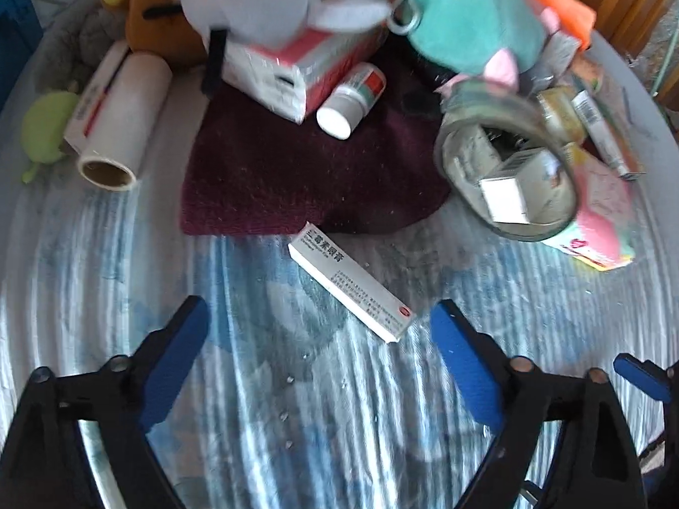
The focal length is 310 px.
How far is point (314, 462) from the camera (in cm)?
13.4
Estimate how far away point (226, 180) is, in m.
0.183
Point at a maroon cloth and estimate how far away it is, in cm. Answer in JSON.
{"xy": [298, 178], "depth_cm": 18.4}
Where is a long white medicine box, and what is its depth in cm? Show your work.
Pixel: (351, 282)
Endpoints: (295, 236), (405, 332)
Size in the image = √((405 − 295)² + (332 − 236)²) = 146 px
Actual size ≈ 8.6 cm
Depth = focal length × actual size ÷ size in the image = 310 × 8.6 ÷ 146 = 18.3 cm
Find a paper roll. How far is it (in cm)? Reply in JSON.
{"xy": [125, 118], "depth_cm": 17.7}
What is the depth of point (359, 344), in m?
0.163
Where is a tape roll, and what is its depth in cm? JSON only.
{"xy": [484, 101], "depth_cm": 15.7}
